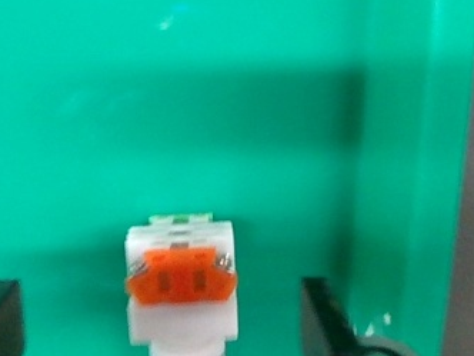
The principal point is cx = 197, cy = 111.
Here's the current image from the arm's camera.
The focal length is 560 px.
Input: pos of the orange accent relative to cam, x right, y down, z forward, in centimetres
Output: (-0.5, 5.4, 18.1)
